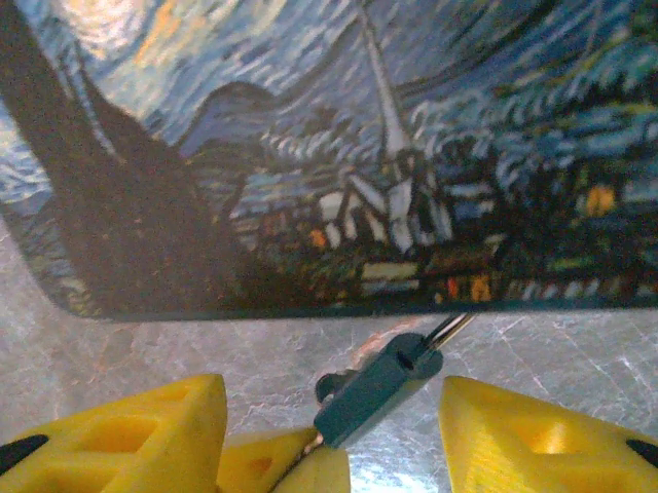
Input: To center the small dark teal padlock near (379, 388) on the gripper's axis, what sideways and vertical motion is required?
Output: right 9 mm, then up 10 mm
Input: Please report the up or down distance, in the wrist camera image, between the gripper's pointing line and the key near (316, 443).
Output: down 12 mm
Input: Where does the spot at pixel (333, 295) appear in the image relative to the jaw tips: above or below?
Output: above
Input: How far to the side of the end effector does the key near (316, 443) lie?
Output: left 4 mm
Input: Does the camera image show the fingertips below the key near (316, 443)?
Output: no
